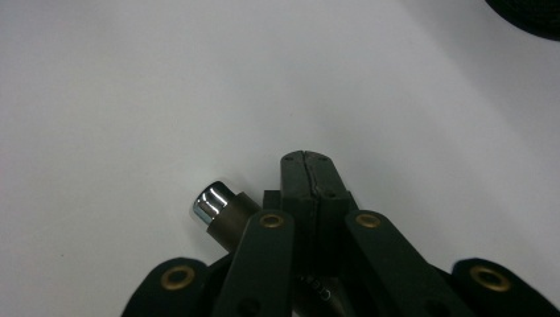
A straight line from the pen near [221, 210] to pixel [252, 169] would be 1.3 inches long.
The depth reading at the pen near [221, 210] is 3.6 inches.
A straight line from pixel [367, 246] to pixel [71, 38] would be 6.6 inches long.
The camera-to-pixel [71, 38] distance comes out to 5.6 inches.
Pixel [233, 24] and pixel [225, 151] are 2.7 inches apart.
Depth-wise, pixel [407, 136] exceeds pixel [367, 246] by 2.8 inches.
